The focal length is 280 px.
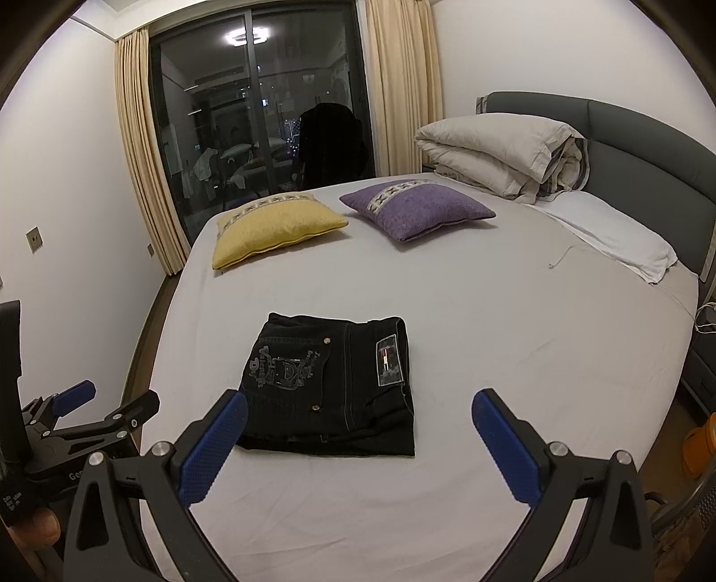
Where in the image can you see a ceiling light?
[240, 36]

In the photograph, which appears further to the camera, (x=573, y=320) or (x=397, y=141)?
(x=397, y=141)

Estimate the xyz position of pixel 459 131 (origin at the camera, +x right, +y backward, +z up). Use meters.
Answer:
(0.584, -1.260, 1.030)

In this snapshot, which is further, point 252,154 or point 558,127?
point 252,154

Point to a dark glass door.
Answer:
[259,125]

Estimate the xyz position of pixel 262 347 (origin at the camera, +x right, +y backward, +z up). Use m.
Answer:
(-0.170, -0.469, -0.064)

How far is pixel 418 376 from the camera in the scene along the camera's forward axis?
450 millimetres

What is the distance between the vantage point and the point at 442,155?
4.943 ft

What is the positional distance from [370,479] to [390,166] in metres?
2.691

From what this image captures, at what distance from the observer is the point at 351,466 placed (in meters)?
0.340

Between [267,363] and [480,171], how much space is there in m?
1.451

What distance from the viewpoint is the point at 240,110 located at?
216.1 centimetres

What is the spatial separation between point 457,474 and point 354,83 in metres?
3.210

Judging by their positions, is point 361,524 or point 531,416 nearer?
point 361,524

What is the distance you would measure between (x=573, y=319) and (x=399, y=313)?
1.366ft

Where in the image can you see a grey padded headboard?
[648, 148]

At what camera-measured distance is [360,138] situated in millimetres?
1957

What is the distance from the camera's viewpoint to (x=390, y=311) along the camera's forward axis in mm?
581

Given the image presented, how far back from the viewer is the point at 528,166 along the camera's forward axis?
0.963m

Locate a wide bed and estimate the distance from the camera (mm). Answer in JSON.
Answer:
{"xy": [492, 358], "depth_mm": 457}

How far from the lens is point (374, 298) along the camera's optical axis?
0.618 m

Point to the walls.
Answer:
[75,188]
